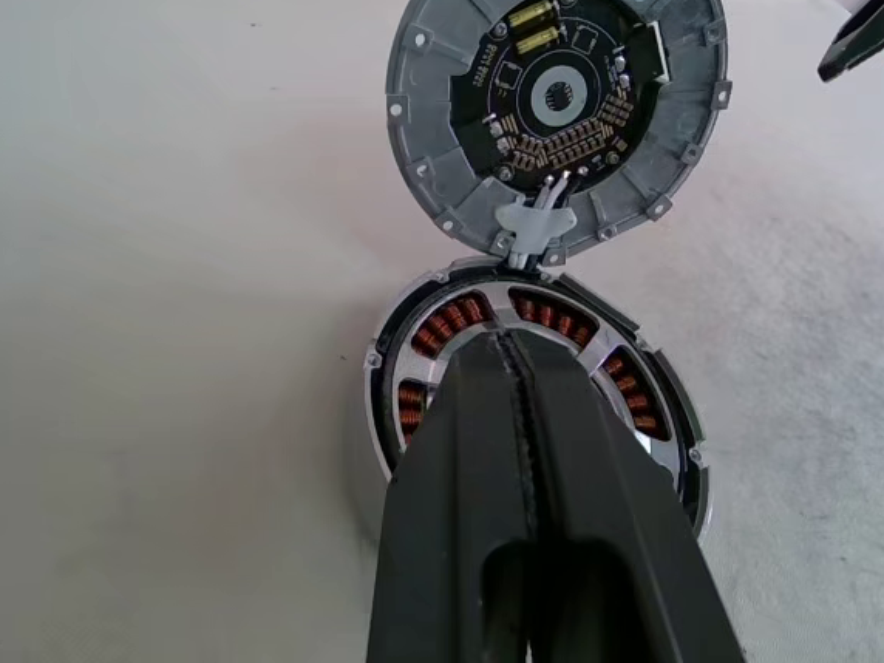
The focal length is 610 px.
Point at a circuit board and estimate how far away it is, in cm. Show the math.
Pixel: (557, 91)
Opposite edges: (500, 179), (617, 3)
Span in the image = sqrt((617 - 500)**2 + (179 - 3)**2) = 211 px
Actual span ~ 4.5 cm
Distance = focal length * actual span / span in the image = 610 * 4.5 / 211 = 13.0 cm
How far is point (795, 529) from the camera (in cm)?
18.2
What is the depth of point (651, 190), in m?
0.147
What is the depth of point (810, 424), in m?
0.209
